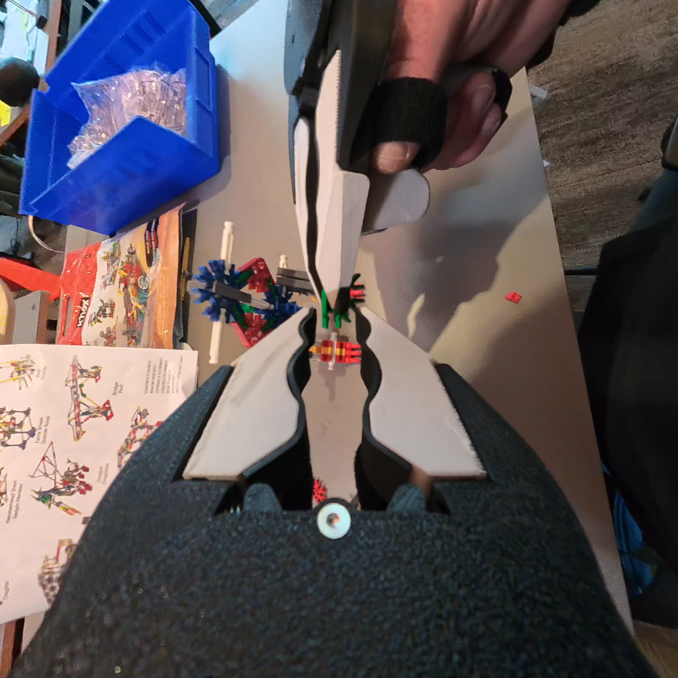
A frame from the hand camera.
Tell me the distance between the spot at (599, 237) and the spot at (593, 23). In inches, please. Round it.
32in
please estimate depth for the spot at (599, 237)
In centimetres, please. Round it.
96cm
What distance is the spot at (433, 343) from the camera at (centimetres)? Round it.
23cm
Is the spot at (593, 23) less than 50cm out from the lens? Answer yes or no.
no
